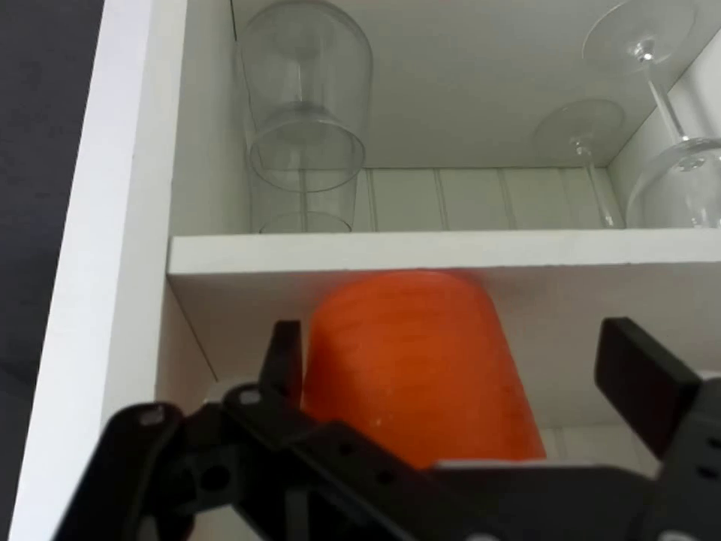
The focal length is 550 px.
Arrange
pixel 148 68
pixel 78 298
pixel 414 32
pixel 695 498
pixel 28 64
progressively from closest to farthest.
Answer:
pixel 695 498 → pixel 148 68 → pixel 414 32 → pixel 78 298 → pixel 28 64

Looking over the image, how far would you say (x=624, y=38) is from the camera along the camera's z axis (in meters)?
0.40

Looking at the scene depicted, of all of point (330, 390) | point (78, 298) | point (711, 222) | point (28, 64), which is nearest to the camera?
point (330, 390)

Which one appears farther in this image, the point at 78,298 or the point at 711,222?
the point at 78,298

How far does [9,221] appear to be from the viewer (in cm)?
260.1

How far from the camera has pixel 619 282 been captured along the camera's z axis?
0.574 feet

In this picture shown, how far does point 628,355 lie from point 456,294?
4.6 centimetres

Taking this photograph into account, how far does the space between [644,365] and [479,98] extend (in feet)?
1.16

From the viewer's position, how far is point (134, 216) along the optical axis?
0.16 m

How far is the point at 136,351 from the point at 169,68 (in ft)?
0.33

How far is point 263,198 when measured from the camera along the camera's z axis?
38.3cm

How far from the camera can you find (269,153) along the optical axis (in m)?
0.34

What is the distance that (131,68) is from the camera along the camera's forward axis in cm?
61.1

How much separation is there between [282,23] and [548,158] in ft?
0.96

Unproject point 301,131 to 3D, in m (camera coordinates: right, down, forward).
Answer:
(-0.035, -0.083, 0.328)

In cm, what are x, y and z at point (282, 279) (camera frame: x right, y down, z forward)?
(-2.2, 0.3, 15.5)

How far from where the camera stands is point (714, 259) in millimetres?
168

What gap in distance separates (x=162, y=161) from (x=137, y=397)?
73 mm

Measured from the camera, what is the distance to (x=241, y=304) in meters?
0.17

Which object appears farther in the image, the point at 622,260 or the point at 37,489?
the point at 37,489

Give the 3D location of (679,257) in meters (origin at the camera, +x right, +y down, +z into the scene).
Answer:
(0.095, -0.004, 0.167)

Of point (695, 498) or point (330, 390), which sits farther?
point (330, 390)

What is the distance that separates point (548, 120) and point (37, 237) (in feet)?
9.48
